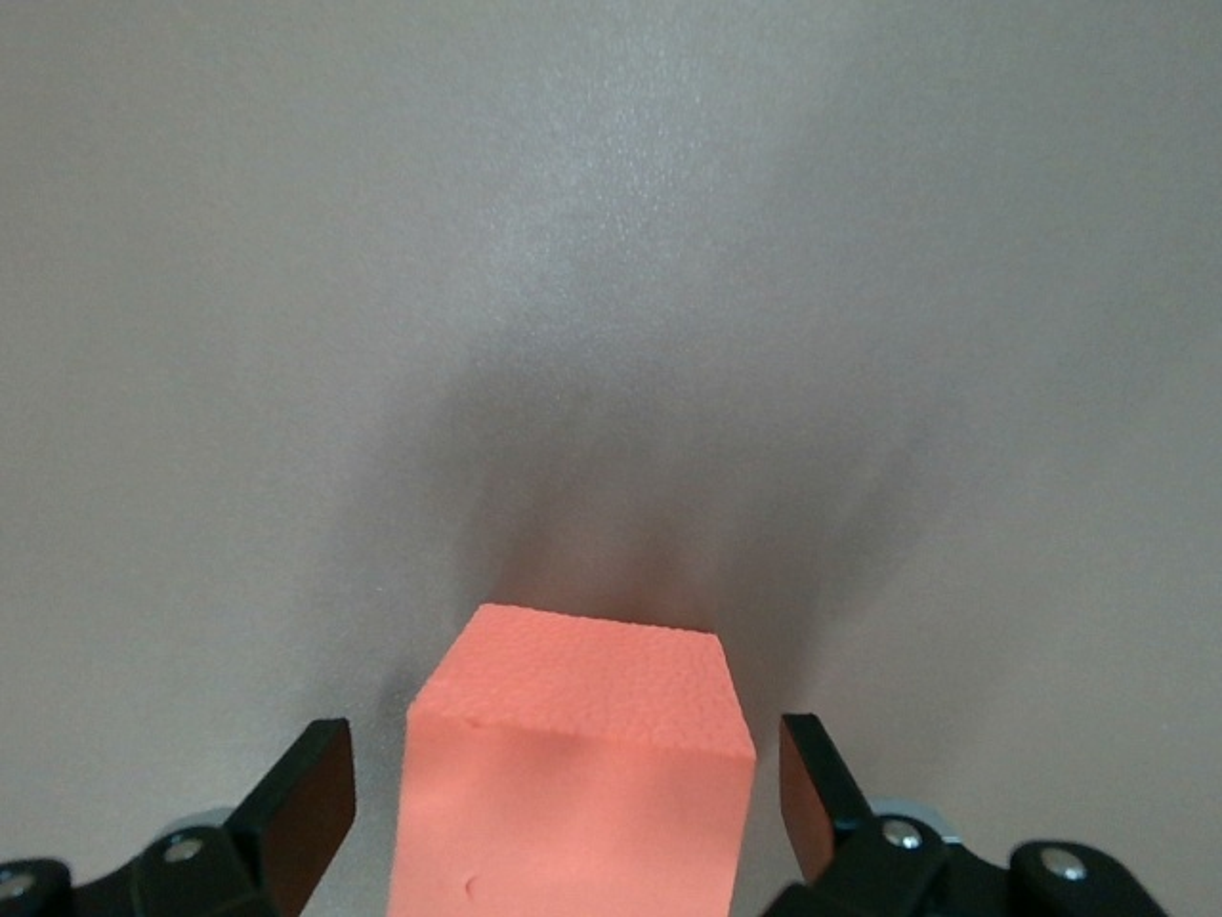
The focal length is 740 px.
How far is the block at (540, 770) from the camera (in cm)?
12.6
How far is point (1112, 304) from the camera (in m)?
0.171
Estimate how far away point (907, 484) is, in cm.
17.6
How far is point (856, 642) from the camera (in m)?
0.182
